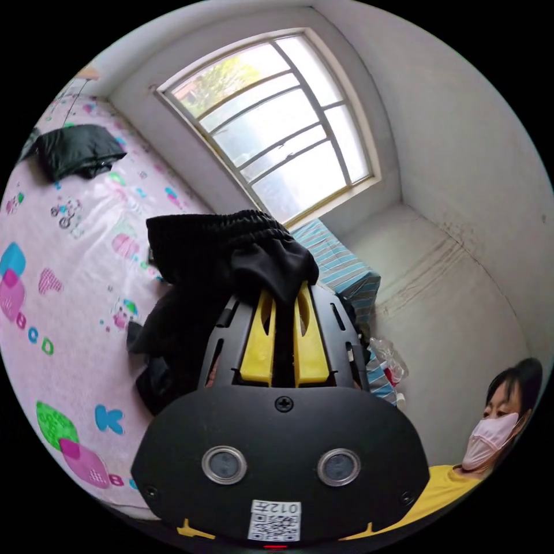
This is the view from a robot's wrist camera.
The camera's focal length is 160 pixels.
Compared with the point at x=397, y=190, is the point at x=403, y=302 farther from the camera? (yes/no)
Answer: no
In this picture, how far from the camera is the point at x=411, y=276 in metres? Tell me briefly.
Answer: About 2.09 metres.
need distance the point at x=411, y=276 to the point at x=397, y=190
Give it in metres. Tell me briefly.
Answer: Close to 1.92 metres.
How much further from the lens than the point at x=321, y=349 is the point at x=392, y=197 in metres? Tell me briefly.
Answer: The point at x=392, y=197 is 2.58 metres farther back.
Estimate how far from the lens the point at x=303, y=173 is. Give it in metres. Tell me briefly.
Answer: I'd estimate 2.19 metres.
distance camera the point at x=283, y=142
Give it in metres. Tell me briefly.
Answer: It's 1.77 metres away.
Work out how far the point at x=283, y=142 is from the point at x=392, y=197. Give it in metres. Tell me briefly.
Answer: Best guess: 2.49 metres.
